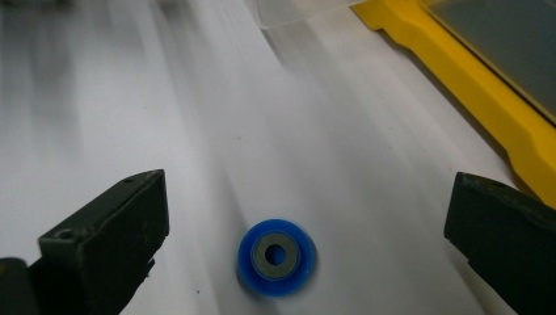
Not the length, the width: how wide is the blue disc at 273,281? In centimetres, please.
2.9

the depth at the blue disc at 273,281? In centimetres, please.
10.9

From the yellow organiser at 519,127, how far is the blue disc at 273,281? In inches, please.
4.8

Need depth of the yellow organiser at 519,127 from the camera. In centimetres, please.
12.3

